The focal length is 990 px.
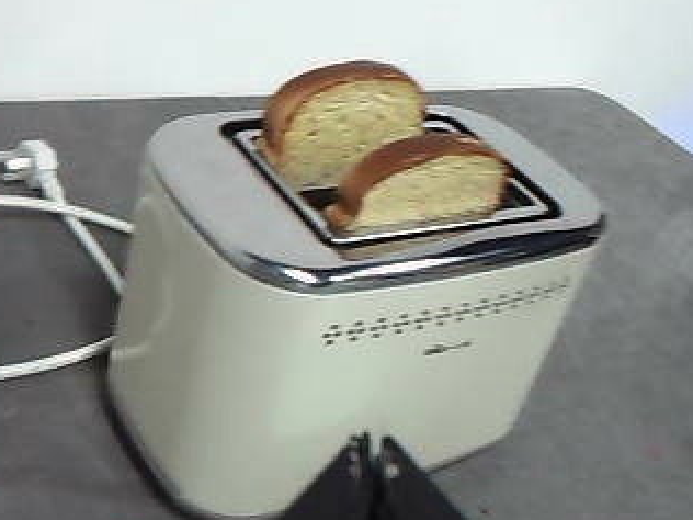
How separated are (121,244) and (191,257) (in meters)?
0.29

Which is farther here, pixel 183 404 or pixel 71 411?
pixel 71 411

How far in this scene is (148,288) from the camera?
1.686 feet

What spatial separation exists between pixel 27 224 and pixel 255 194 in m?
0.31

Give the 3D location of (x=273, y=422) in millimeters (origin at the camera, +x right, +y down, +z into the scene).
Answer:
(-36, 79, 486)

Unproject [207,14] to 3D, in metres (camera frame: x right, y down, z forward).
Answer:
(-0.129, -0.228, 0.929)

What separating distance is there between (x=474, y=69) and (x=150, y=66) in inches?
16.16

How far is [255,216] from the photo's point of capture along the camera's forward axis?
0.47 metres

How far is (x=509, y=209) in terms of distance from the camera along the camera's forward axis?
533mm

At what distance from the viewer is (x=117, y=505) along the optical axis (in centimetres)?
53.8

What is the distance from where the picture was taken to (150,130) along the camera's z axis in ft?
2.92

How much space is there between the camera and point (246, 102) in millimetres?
991

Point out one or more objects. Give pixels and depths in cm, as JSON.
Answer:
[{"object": "plug", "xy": [27, 159], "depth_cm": 75.8}]

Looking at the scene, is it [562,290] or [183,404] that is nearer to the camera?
[183,404]

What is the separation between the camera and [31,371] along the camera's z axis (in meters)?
0.60

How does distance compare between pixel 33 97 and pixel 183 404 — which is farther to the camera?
pixel 33 97

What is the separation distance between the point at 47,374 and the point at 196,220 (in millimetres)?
204

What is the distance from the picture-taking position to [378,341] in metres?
0.48
